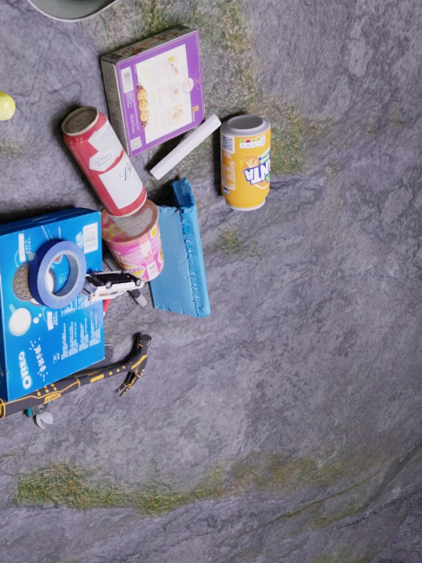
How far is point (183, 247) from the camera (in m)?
1.14
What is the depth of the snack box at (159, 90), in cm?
103.1
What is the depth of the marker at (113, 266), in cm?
118.3
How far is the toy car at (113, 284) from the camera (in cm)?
105.2
